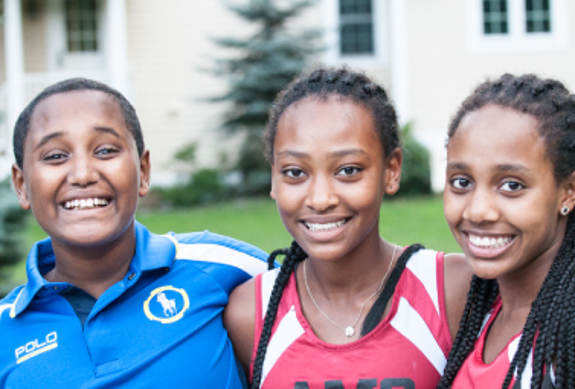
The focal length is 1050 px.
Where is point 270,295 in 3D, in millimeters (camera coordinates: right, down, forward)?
(-39, 236, 2468)

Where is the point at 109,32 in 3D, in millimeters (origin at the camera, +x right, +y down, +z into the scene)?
(-3139, -2848, 18627)

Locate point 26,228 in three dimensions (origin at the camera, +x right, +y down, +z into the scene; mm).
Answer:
(-1800, 232, 7315)

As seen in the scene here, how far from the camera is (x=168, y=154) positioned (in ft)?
62.0

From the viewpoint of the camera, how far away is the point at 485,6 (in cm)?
1858

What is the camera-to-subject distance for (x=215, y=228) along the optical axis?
44.8 ft

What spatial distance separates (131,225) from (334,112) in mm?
580

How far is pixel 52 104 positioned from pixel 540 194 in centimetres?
115

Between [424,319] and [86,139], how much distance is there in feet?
2.92

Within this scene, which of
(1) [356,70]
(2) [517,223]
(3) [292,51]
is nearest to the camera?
(2) [517,223]

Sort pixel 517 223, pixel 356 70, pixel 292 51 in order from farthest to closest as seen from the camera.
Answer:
pixel 292 51 > pixel 356 70 > pixel 517 223

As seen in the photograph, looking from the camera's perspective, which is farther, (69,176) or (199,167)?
(199,167)

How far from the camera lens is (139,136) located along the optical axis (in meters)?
2.64

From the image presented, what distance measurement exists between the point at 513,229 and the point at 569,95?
0.34 m

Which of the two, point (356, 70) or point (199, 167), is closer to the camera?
point (356, 70)

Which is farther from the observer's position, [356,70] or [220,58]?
[220,58]

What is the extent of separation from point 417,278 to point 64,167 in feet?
2.82

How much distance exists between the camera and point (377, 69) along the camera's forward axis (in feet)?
63.3

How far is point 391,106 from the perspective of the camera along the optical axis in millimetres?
2479

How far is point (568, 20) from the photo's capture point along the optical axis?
60.3 feet

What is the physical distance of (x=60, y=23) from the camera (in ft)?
61.8

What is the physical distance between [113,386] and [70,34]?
17442 millimetres

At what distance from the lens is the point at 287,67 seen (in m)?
17.2
